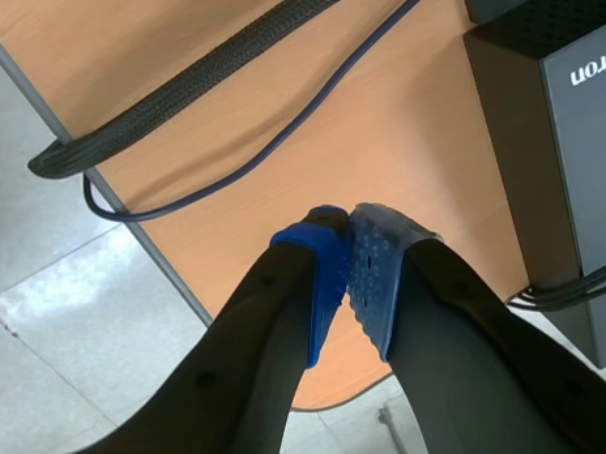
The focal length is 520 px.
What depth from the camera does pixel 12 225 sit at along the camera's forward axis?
3.119ft

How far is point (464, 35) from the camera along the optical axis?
30.1 cm

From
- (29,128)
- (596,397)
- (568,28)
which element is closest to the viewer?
(596,397)

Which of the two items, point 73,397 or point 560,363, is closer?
point 560,363

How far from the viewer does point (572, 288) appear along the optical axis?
0.335 m

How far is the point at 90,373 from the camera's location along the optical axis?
1.147 metres

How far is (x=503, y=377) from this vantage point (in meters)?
0.072

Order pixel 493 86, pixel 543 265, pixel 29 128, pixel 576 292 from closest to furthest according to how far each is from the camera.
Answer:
pixel 493 86 < pixel 576 292 < pixel 543 265 < pixel 29 128

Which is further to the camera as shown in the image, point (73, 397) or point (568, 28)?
point (73, 397)

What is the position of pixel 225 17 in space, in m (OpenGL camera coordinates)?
(-0.041, 0.110, -0.266)

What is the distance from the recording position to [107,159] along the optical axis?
28.8cm

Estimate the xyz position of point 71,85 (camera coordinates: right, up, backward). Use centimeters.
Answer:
(-12.1, 7.4, -26.5)

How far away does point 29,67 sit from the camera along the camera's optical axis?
257 mm

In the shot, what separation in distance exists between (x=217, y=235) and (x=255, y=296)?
243 millimetres

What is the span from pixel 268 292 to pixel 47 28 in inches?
9.01

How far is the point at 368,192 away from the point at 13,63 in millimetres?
216

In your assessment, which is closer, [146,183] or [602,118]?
[602,118]

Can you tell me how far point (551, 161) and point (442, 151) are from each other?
7.4 centimetres

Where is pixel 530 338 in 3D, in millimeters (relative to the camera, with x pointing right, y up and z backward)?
(34, -17, -77)

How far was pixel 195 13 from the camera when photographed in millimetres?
262

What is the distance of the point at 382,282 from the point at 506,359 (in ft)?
0.139

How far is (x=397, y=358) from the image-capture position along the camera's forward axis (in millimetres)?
110

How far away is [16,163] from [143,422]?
0.986 meters
